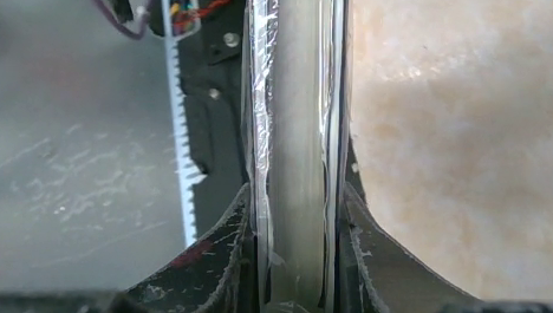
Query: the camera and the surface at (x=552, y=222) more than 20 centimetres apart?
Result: yep
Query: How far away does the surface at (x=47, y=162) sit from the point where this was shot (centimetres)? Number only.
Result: 58.1
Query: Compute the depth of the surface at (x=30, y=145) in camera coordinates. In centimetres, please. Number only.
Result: 60.5
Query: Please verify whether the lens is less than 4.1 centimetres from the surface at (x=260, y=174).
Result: nope
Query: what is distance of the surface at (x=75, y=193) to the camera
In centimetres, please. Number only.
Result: 54.6
